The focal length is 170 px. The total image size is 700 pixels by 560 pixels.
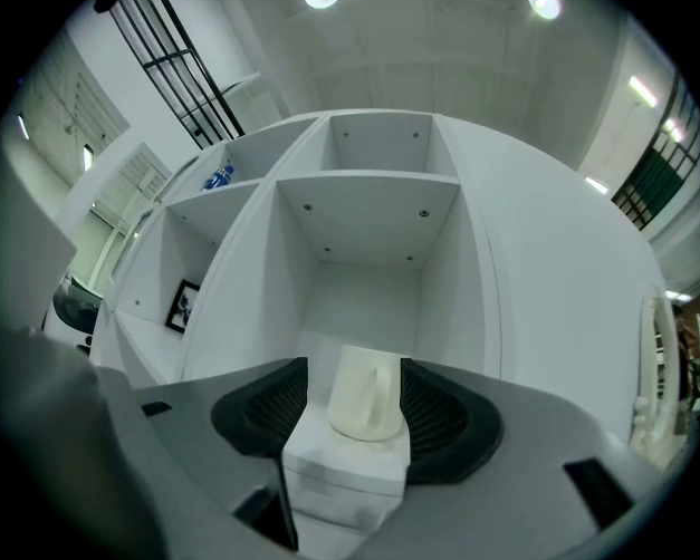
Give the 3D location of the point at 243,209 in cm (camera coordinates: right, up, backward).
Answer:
(-15.2, 10.1, -20.7)

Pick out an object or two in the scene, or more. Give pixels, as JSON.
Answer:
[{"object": "cup", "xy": [365, 394]}]

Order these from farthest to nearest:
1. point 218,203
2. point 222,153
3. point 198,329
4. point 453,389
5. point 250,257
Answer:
point 222,153 > point 218,203 > point 250,257 > point 198,329 > point 453,389

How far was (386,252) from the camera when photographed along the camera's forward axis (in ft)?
1.11

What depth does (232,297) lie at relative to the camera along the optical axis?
0.591ft

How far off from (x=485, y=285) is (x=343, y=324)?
0.946 feet

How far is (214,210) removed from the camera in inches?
12.16

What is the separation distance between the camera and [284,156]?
0.26 meters

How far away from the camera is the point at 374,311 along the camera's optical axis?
1.180 ft

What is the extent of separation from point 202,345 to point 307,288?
0.25 m

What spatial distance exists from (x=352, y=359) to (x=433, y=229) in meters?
0.23

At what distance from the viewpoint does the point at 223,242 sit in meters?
0.19

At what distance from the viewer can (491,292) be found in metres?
0.11

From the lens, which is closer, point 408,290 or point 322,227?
point 322,227

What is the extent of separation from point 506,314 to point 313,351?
0.34 meters

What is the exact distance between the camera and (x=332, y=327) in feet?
1.19

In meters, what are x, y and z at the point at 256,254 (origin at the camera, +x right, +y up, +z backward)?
(-0.128, 0.034, -0.211)
